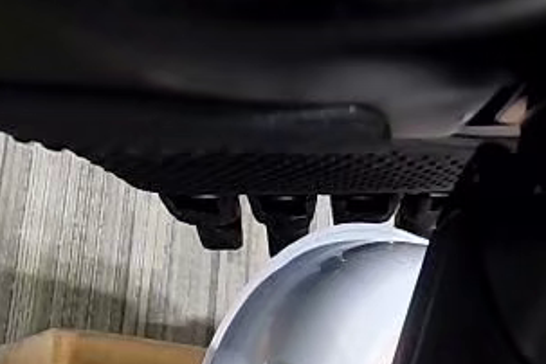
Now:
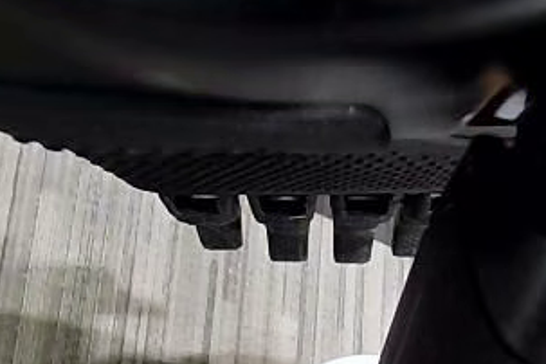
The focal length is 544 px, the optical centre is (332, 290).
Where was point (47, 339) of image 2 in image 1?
[44, 299]
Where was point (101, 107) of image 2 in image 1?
on the gripper
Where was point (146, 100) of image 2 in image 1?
on the gripper
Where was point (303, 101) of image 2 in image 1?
on the gripper
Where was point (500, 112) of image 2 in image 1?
on the gripper
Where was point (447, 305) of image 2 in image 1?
on the gripper
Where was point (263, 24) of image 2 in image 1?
on the gripper
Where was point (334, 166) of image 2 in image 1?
on the gripper
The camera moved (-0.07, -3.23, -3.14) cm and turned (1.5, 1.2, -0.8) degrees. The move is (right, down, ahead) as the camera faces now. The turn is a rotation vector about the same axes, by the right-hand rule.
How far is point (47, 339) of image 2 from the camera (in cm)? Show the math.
Same point in image 1: (44, 299)
Lens distortion: small
Without the rotation = (44, 299) rotated by (-1.5, -1.2, 0.8) degrees = (29, 309)
Disparity in y = 309 - 339 = -30 px
Pixels from centre = 309 - 290 = 19 px
Depth = (focal length * move down - pixels from centre * move ahead) / disparity = (544 * (-3.23) - 19 * (-3.14)) / (-30) = (-1757.12 - (-59.66)) / (-30) = -1697.46 / (-30) = 56.6 cm
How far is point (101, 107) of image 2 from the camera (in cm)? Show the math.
Same point in image 1: it moves with the camera, so can't triangulate
Depth ≈ 6.3 cm
